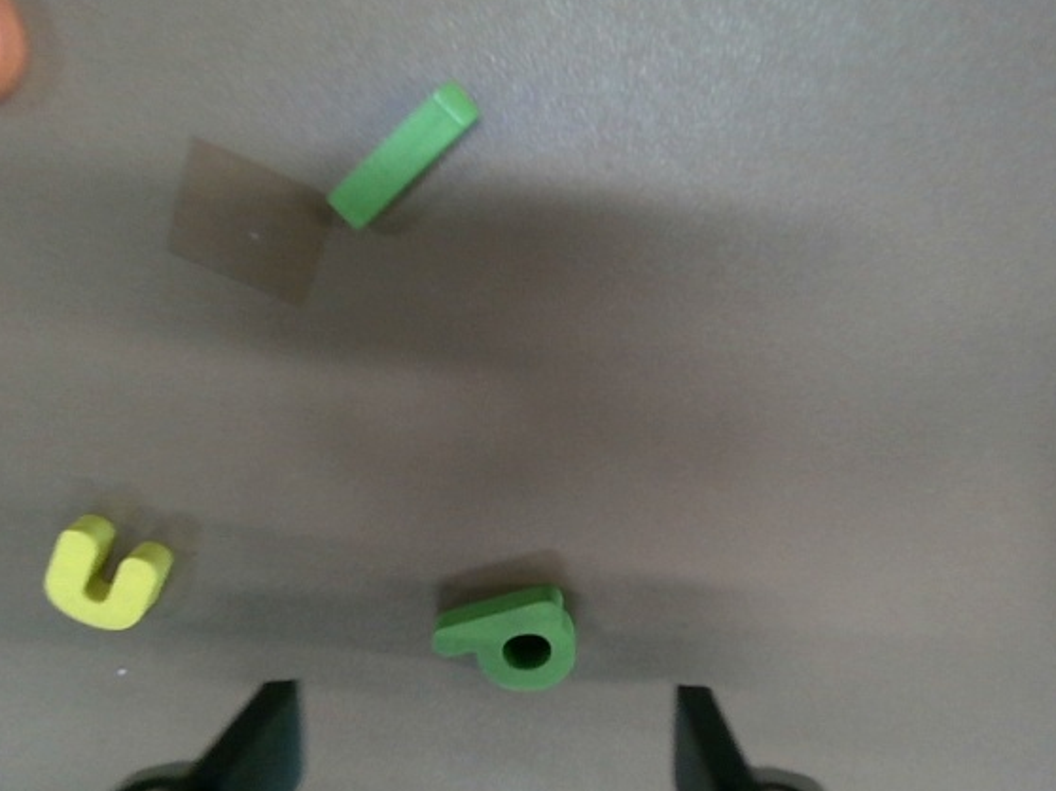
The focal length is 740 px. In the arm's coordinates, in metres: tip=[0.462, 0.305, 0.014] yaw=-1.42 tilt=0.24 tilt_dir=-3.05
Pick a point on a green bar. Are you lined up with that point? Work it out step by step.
Green bar: pixel (447, 114)
Going straight down, the gripper lands at: (497, 669)
Error right in the image: about -0.005 m
Error up in the image: about 0.123 m
Image right, in the arm's axes = (cos(yaw), sin(yaw)) = (cos(-1.42), sin(-1.42)) = (0.150, -0.989)
Image up, in the arm's axes = (-sin(yaw), cos(yaw)) = (0.989, 0.150)
Move = error right * image right + error up * image up = -0.005 * (0.150, -0.989) + 0.123 * (0.989, 0.150) = (0.121, 0.023) m
New position = tip + move = (0.462, 0.305) + (0.121, 0.023) = (0.583, 0.328) m
Length of the move = sqrt(0.121^2 + 0.023^2) = 0.123 m
Lined up (within 0.02 m)? 0.123 >= 0.02, so no
